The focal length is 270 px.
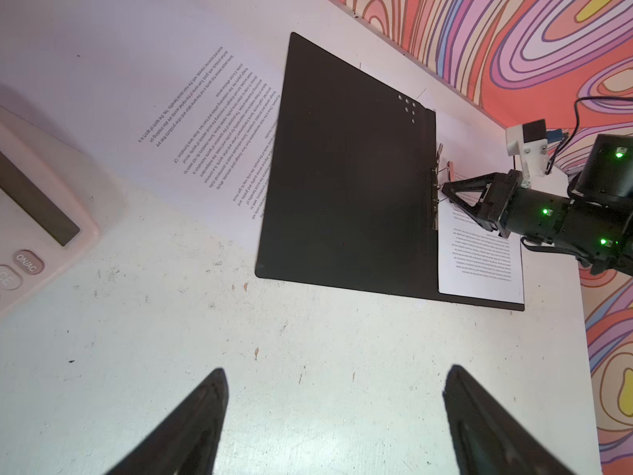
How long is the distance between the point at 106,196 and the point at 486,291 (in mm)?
536

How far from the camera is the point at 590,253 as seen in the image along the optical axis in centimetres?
27.5

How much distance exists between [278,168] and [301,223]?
6.6 cm

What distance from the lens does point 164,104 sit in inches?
10.78

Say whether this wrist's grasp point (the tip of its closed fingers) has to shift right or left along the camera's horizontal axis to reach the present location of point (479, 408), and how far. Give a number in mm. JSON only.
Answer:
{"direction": "right", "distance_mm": 40}

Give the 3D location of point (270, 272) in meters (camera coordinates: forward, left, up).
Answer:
(0.292, 0.049, -0.035)

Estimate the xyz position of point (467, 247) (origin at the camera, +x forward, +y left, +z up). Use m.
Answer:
(0.444, -0.264, -0.017)

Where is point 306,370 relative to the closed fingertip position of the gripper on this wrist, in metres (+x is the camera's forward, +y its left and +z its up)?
(0.200, 0.015, -0.086)

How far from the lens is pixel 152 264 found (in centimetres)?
25.0

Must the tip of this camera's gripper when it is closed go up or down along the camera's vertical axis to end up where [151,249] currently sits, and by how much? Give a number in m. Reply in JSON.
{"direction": "up", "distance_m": 0.039}

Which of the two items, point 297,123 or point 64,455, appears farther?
point 297,123

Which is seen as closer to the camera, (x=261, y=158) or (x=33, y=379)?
(x=33, y=379)

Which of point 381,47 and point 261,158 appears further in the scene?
point 381,47

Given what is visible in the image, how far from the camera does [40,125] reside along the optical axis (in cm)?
23.2

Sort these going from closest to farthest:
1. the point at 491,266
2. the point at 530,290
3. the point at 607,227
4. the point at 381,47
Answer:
1. the point at 607,227
2. the point at 381,47
3. the point at 491,266
4. the point at 530,290

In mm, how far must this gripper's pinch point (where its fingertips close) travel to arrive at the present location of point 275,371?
208

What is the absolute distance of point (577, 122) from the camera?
1.852 feet

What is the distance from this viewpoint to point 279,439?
27.3 cm

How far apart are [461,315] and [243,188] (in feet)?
1.23

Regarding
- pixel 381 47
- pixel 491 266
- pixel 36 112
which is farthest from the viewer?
pixel 491 266

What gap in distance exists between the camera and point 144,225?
0.826 ft

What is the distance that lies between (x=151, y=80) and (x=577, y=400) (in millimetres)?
894

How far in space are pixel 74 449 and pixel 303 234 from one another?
24.5 cm

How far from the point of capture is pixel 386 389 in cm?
33.4

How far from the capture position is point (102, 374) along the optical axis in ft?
0.74

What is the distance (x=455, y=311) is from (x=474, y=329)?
0.05 meters

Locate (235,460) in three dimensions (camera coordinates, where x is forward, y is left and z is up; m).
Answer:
(0.254, 0.073, -0.192)
